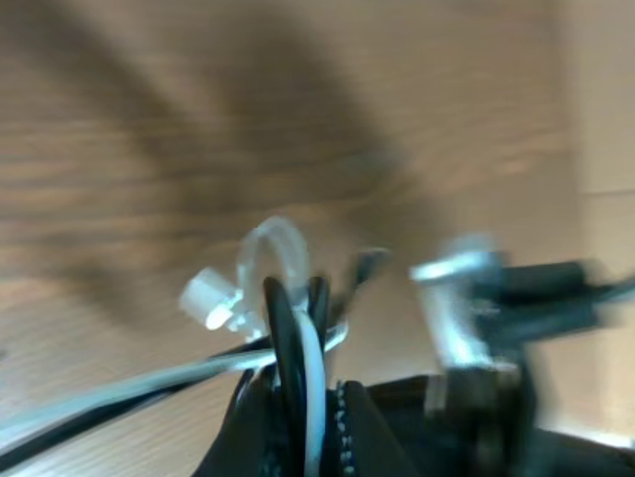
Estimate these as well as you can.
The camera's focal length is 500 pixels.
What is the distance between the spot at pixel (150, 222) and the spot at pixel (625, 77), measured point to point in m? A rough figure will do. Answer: 0.73
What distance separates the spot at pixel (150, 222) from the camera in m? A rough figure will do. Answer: 0.30
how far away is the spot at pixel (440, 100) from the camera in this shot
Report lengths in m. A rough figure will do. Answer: 0.52
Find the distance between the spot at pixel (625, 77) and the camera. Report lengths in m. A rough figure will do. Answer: 0.72
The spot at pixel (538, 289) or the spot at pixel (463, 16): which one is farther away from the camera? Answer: spot at pixel (463, 16)
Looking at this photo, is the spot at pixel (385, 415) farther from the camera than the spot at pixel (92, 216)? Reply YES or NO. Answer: NO.
